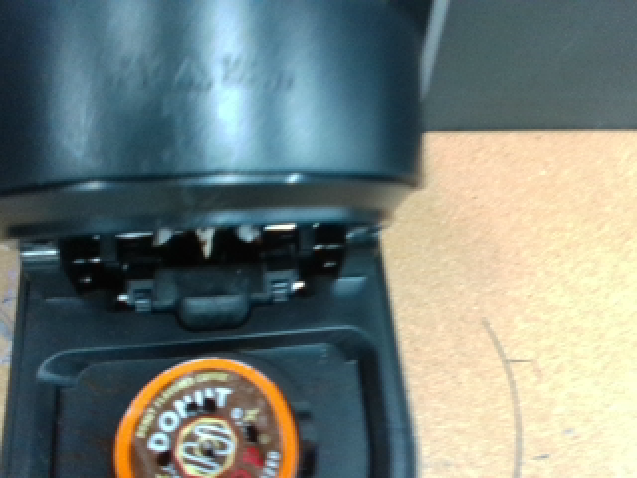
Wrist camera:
(1) Measured from the camera, is point (x=16, y=226) farther than point (x=343, y=447)?
A. Yes
B. No
Solution: B.
(2) What distance separates point (x=281, y=216) from the camera?
A. 3.6 cm
B. 11.0 cm
C. 6.3 cm
Solution: B.
(3) Tell me how far into the scene point (x=484, y=54) sits, measured from the camera.
A. 136.1 cm
B. 82.0 cm
C. 49.4 cm
Solution: C.
(4) Point (x=323, y=210) and point (x=34, y=417): how much farther off is the second one?
A. 6.3 cm
B. 8.8 cm
C. 4.5 cm
Solution: A.
(5) What distance is point (x=472, y=433) from the camera at?
A. 119.0 cm
B. 190.6 cm
C. 46.4 cm
D. 74.3 cm
Solution: C.
